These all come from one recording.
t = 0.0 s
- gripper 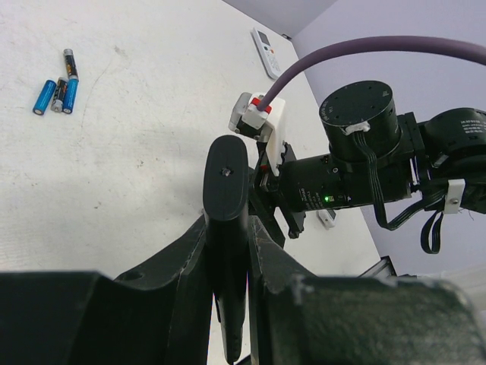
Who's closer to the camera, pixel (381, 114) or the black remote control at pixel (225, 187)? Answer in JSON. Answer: {"result": "black remote control at pixel (225, 187)"}
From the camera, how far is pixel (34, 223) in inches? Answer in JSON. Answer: {"result_in": 10.5}
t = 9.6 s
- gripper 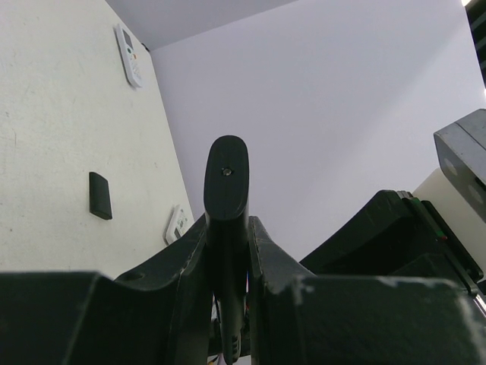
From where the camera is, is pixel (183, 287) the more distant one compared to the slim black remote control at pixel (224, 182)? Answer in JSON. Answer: {"result": false}
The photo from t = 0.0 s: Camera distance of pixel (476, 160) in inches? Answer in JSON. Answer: {"result_in": 8.9}
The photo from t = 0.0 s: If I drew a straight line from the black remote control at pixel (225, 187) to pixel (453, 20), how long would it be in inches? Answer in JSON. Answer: {"result_in": 34.2}
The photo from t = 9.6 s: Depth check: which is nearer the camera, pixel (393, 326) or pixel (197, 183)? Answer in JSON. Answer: {"result": "pixel (393, 326)"}
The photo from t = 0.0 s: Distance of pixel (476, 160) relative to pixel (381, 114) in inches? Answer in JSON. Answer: {"result_in": 3.3}
